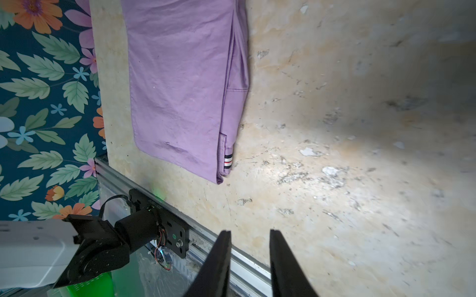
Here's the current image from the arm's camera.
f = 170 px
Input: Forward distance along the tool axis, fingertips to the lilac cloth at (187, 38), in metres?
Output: 0.196 metres
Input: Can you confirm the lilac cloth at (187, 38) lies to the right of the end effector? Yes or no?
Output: no
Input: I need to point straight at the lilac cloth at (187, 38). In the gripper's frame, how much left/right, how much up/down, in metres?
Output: left 0.074 metres; up 0.109 metres
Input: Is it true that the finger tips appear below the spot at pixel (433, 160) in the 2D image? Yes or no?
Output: yes
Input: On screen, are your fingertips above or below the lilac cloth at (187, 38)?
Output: below
